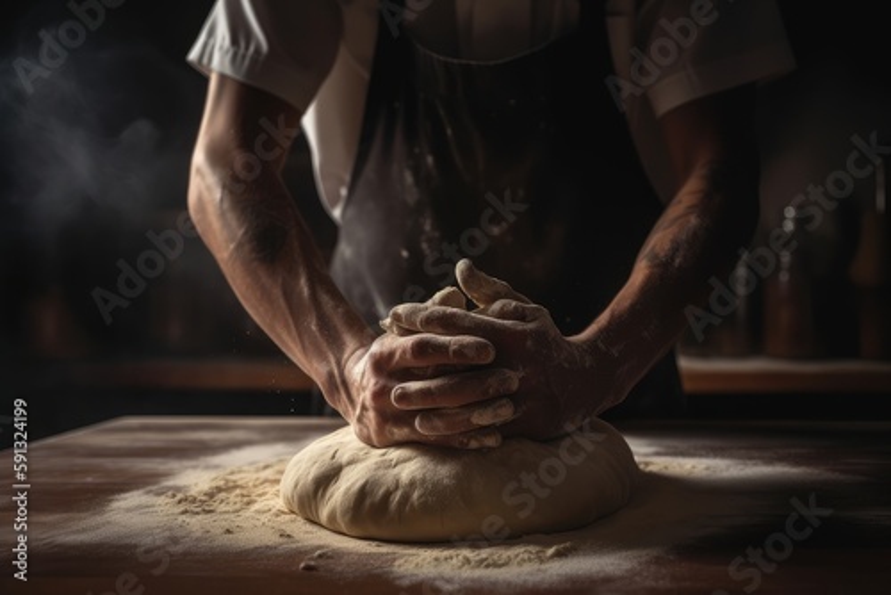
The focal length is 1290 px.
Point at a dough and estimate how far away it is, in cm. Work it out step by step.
Pixel: (458, 487)
Edge pixels: (284, 494), (633, 480)
Size in the image = sqrt((633 - 284)^2 + (494 - 480)^2) = 349 px
True size ≈ 29.0 cm
Distance from the camera = focal length * true size / size in the image = 1290 * 29.0 / 349 = 107.2 cm
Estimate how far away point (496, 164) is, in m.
1.50
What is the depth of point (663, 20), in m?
1.45
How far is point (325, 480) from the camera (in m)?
1.10
